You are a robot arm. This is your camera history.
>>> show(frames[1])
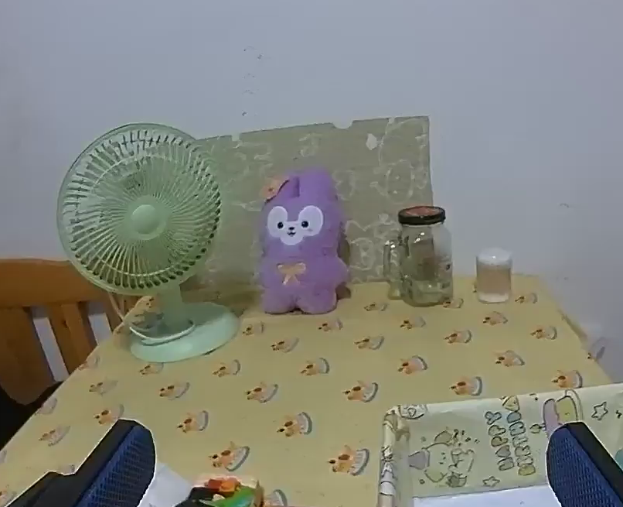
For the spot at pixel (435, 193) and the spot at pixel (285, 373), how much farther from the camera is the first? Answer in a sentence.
The camera's distance to the spot at pixel (435, 193) is greater than its distance to the spot at pixel (285, 373) by 20 cm.
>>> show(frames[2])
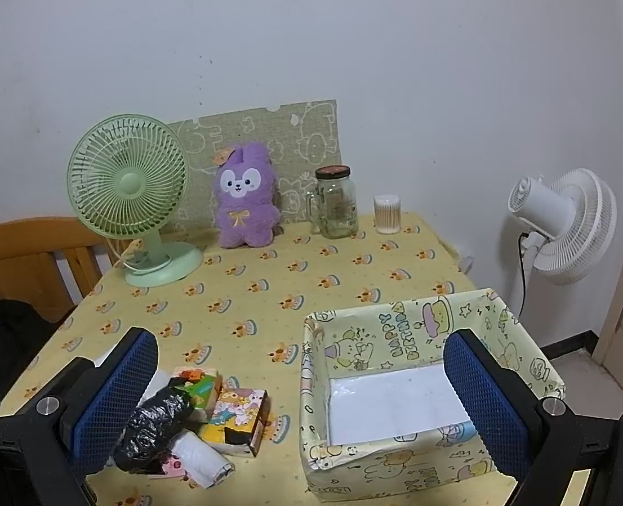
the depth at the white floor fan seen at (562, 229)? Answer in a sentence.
The camera is separated from the white floor fan seen at (562, 229) by 64 cm.
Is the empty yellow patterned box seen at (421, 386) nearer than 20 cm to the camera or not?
no
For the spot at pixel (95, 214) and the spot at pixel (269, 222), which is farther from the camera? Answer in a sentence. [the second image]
Of the spot at pixel (95, 214) and the spot at pixel (269, 222), the one farther from the camera is the spot at pixel (269, 222).
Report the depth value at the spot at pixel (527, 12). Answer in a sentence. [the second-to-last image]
The distance from the camera to the spot at pixel (527, 12) is 66 cm.
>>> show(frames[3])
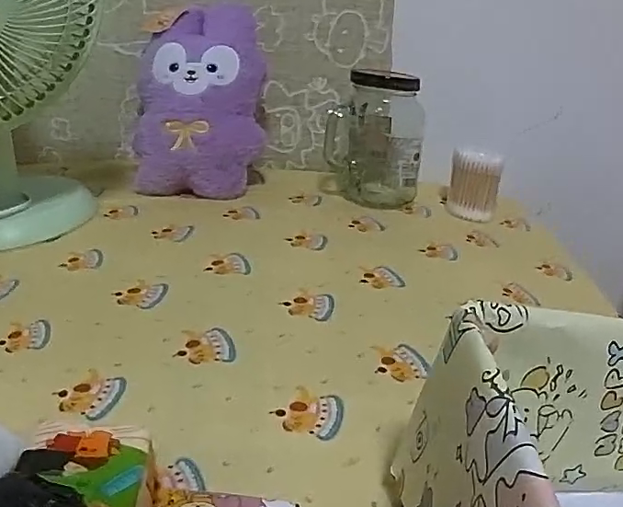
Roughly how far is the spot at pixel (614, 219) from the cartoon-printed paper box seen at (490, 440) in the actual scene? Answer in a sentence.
The direct distance between the spot at pixel (614, 219) and the cartoon-printed paper box seen at (490, 440) works out to 74 cm.
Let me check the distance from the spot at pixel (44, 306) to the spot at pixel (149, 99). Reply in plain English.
Straight-line distance, the spot at pixel (44, 306) to the spot at pixel (149, 99): 29 cm.
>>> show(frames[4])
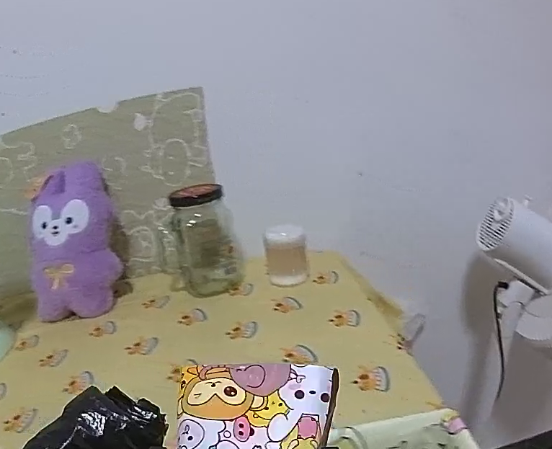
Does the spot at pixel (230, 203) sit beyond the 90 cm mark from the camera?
no
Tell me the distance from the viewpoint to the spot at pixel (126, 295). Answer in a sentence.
The spot at pixel (126, 295) sits 61 cm from the camera.
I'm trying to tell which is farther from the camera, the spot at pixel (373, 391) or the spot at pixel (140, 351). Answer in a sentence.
Of the spot at pixel (373, 391) and the spot at pixel (140, 351), the more distant from the viewpoint is the spot at pixel (140, 351).
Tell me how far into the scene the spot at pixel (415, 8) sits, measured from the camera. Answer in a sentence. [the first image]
The camera is separated from the spot at pixel (415, 8) by 68 cm.
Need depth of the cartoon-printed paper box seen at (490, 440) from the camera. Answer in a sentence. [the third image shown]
From where the picture was taken, the cartoon-printed paper box seen at (490, 440) is about 14 cm away.
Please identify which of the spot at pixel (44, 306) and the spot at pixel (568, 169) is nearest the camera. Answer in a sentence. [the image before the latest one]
Looking at the spot at pixel (44, 306) and the spot at pixel (568, 169), the camera sits closer to the spot at pixel (44, 306).
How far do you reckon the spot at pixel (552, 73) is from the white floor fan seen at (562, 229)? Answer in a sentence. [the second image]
Measured point to point, the spot at pixel (552, 73) and the white floor fan seen at (562, 229) are 43 cm apart.
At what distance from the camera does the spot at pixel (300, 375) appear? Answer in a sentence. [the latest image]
The z-distance from the camera to the spot at pixel (300, 375) is 12 cm.
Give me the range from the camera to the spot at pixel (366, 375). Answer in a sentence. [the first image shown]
Relative to the camera, the spot at pixel (366, 375) sits at a depth of 54 cm.
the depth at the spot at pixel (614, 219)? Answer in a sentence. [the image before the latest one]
The distance from the camera to the spot at pixel (614, 219) is 75 cm.
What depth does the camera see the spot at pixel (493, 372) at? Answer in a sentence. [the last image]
The camera sees the spot at pixel (493, 372) at a depth of 69 cm.
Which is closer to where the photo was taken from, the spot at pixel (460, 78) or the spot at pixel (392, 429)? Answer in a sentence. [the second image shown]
Of the spot at pixel (460, 78) and the spot at pixel (392, 429), nearest the camera position is the spot at pixel (392, 429).
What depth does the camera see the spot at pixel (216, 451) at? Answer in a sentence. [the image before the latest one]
The z-distance from the camera to the spot at pixel (216, 451) is 25 cm.
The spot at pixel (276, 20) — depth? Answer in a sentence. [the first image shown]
The picture puts the spot at pixel (276, 20) at a depth of 71 cm.
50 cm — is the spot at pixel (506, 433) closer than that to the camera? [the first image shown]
yes
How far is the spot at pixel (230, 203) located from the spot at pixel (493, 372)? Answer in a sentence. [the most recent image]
A straight line from the spot at pixel (230, 203) to the spot at pixel (493, 372) would be 53 cm long.
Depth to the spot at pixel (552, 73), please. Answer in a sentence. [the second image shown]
In camera coordinates, the spot at pixel (552, 73) has a depth of 67 cm.
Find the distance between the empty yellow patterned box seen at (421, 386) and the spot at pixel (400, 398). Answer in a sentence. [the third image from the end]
The empty yellow patterned box seen at (421, 386) and the spot at pixel (400, 398) sit about 3 cm from each other.
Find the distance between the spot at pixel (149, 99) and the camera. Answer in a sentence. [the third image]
The camera's distance to the spot at pixel (149, 99) comes out to 56 cm.
